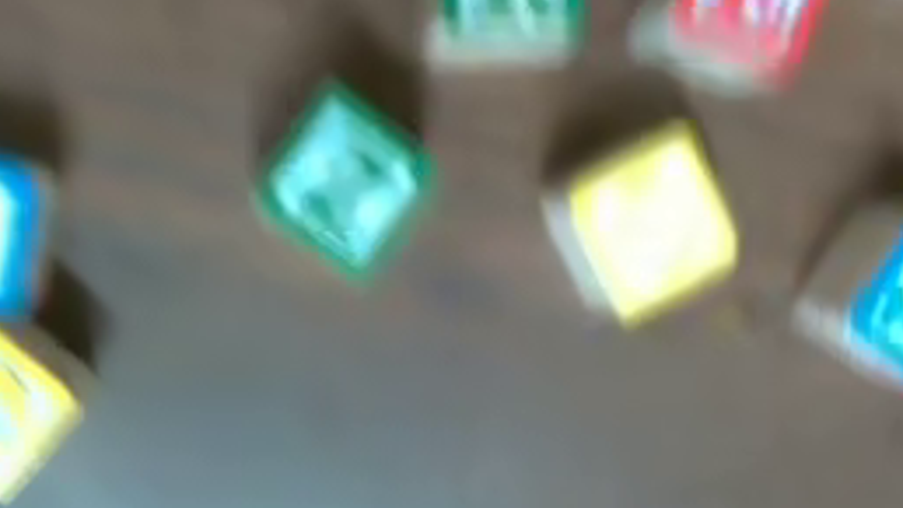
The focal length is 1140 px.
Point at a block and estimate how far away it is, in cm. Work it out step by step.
Location: (635, 215)
Edges: (610, 158), (682, 302)
Apparent size = sqrt((682 - 610)^2 + (302 - 158)^2) = 161 px
Actual size ≈ 3.5 cm
Depth = focal length * actual size / apparent size = 1140 * 3.5 / 161 = 24.8 cm
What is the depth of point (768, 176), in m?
0.274
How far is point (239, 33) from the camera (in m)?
0.263
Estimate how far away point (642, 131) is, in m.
0.271
